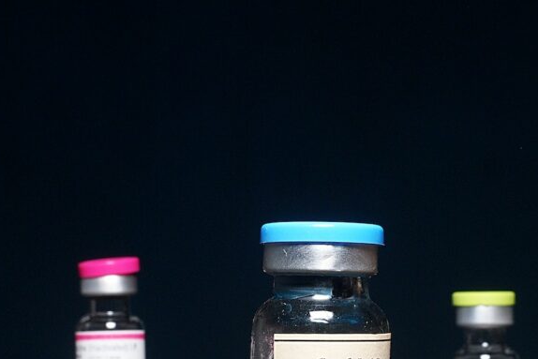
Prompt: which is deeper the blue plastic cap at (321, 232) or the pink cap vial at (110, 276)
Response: pink cap vial

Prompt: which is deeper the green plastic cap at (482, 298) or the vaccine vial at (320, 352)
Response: green plastic cap

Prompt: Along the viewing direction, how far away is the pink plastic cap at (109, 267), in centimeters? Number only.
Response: 43.4

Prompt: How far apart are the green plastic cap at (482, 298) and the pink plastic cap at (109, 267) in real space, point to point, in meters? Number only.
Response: 0.091

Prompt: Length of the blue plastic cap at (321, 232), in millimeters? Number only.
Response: 22

